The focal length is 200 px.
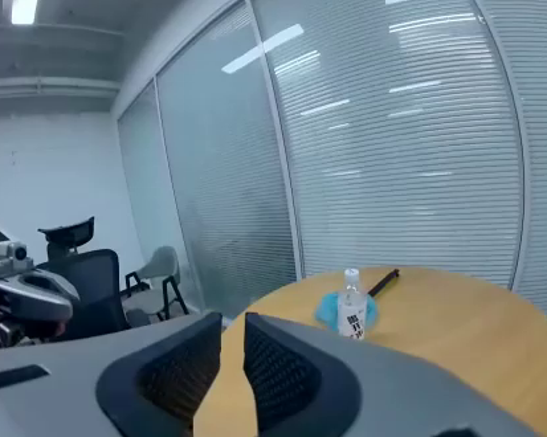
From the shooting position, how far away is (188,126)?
1.36 m

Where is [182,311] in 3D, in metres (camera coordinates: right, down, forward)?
(-0.964, 1.029, 1.902)

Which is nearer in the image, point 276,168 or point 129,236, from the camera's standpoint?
point 276,168

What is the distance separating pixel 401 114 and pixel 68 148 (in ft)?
10.29

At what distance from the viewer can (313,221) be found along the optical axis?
1072 mm

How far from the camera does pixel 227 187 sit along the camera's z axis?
4.316ft

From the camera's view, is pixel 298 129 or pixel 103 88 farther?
pixel 103 88

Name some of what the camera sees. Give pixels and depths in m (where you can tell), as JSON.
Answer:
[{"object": "dark pen", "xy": [387, 278], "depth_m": 0.732}, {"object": "clear bottle", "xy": [351, 302]}]

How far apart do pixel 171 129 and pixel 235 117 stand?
712mm

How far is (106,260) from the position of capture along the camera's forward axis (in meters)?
0.88

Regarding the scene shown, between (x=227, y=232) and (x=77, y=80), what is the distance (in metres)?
2.40

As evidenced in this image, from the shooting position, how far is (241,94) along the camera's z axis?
1094 mm

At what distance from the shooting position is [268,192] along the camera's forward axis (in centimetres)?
117.6

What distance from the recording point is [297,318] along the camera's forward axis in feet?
2.07

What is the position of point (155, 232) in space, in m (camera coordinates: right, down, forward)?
(-1.316, 0.160, 1.994)

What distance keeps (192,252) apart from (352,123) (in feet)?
5.13

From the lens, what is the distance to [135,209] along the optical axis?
85.13 inches

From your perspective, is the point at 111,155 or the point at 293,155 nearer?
the point at 293,155
